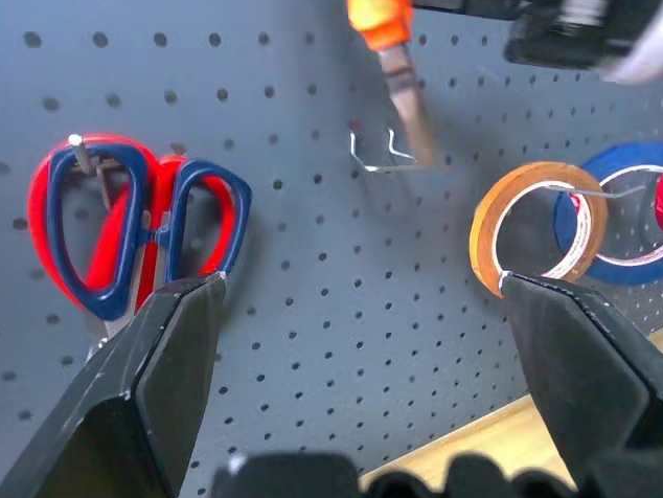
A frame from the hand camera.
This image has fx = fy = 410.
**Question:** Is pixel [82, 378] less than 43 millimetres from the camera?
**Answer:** nope

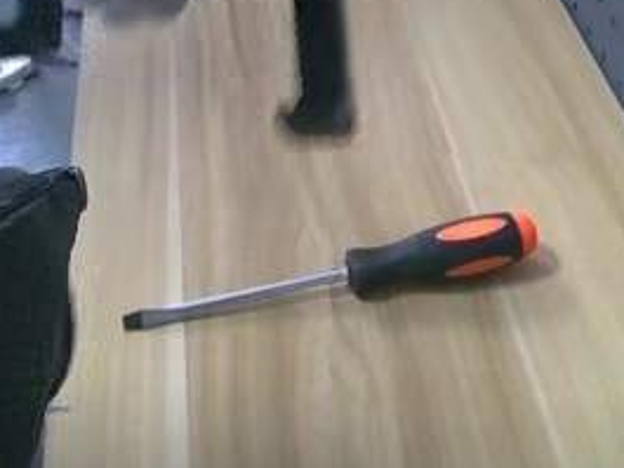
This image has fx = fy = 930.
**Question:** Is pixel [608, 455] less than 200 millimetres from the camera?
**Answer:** nope

